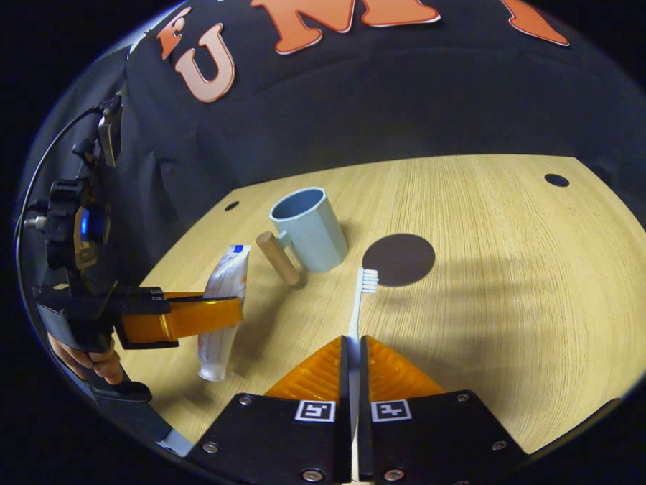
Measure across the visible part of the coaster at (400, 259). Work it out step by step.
Real size ≈ 9.1 cm
Edge pixels: (362, 260), (434, 260)
Size in the image = 434 − 362 = 72 px
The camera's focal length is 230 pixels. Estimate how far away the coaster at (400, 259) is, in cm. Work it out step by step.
Distance from the camera = focal length × real size / size in the image = 230 × 9.1 / 72 = 29.1 cm
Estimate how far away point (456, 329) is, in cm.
18.8
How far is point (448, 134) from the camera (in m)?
0.422
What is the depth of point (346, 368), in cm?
10.1
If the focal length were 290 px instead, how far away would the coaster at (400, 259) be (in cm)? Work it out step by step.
Distance from the camera = focal length × real size / size in the image = 290 × 9.1 / 72 = 36.7 cm
